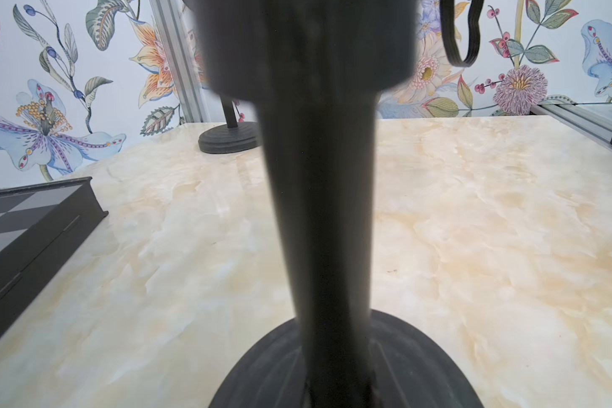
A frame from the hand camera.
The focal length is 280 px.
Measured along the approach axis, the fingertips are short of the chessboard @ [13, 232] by 4.0 in.
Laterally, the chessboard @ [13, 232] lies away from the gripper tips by 8.9 in to the left.
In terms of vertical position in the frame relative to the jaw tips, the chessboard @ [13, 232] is further up.
